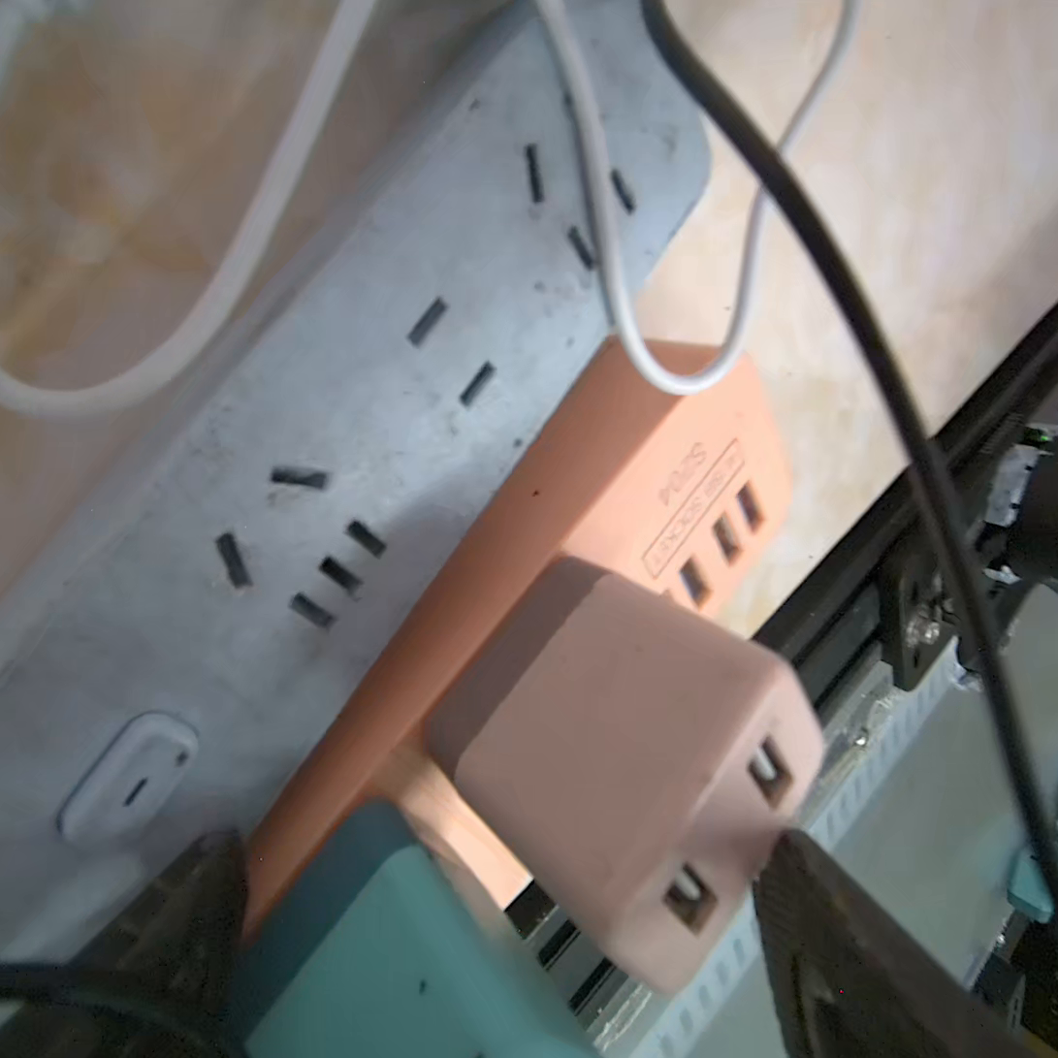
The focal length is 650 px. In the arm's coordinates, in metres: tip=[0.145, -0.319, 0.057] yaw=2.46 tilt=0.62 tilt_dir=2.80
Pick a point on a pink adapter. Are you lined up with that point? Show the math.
Pink adapter: pixel (618, 752)
Going straight down, the gripper lands at: (485, 878)
Gap right in the picture ≈ 0.015 m
Gap up in the picture ≈ 0.019 m
Picture right, in the arm's axes = (cos(yaw), sin(yaw)) = (cos(2.46), sin(2.46)) = (-0.777, 0.630)
Picture up, in the arm's axes = (-sin(yaw), cos(yaw)) = (-0.630, -0.777)
Move = gap right * picture right + gap up * picture up = 0.015 * (-0.777, 0.630) + 0.019 * (-0.630, -0.777) = (-0.024, -0.005) m
Goal = tip + move = (0.145, -0.319) + (-0.024, -0.005) = (0.121, -0.324) m
Distance to move = sqrt((-0.024)^2 + (-0.005)^2) = 0.025 m
Lined up (within 0.02 m)? 0.025 >= 0.02, so no
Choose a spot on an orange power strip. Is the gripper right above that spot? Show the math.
Orange power strip: pixel (649, 451)
Going straight down, the gripper lands at: (485, 878)
Gap right in the picture ≈ 0.050 m
Gap up in the picture ≈ 0.051 m
Picture right, in the arm's axes = (cos(yaw), sin(yaw)) = (cos(2.46), sin(2.46)) = (-0.777, 0.630)
Picture up, in the arm's axes = (-sin(yaw), cos(yaw)) = (-0.630, -0.777)
Move = gap right * picture right + gap up * picture up = 0.050 * (-0.777, 0.630) + 0.051 * (-0.630, -0.777) = (-0.071, -0.008) m
Goal = tip + move = (0.145, -0.319) + (-0.071, -0.008) = (0.074, -0.327) m
Distance to move = sqrt((-0.071)^2 + (-0.008)^2) = 0.071 m
Lined up (within 0.02 m)? 0.071 >= 0.02, so no
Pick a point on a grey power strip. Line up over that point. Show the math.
Grey power strip: pixel (356, 429)
Going straight down, the gripper lands at: (485, 878)
Gap right in the picture ≈ -0.007 m
Gap up in the picture ≈ 0.060 m
Picture right, in the arm's axes = (cos(yaw), sin(yaw)) = (cos(2.46), sin(2.46)) = (-0.777, 0.630)
Picture up, in the arm's axes = (-sin(yaw), cos(yaw)) = (-0.630, -0.777)
Move = gap right * picture right + gap up * picture up = -0.007 * (-0.777, 0.630) + 0.060 * (-0.630, -0.777) = (-0.032, -0.051) m
Goal = tip + move = (0.145, -0.319) + (-0.032, -0.051) = (0.113, -0.370) m
Distance to move = sqrt((-0.032)^2 + (-0.051)^2) = 0.060 m
Lined up already (within 0.02 m)? 0.060 >= 0.02, so no
